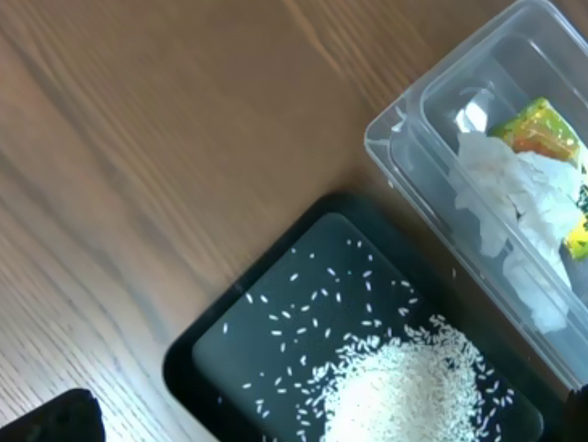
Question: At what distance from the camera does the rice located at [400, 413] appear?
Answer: Around 40.3 cm.

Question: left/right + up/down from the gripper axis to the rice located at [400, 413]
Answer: Right: 5.4 cm, down: 23.2 cm.

